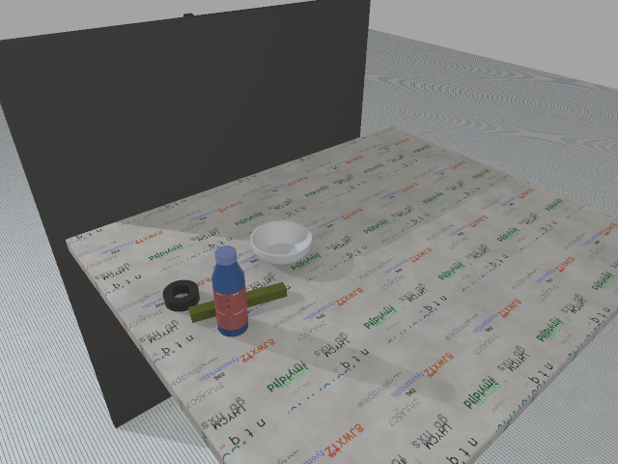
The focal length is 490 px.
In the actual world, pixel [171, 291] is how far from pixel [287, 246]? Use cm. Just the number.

24

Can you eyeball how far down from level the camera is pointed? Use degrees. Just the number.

34

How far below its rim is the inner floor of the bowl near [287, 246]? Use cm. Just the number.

4

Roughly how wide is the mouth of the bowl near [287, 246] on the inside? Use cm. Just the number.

11

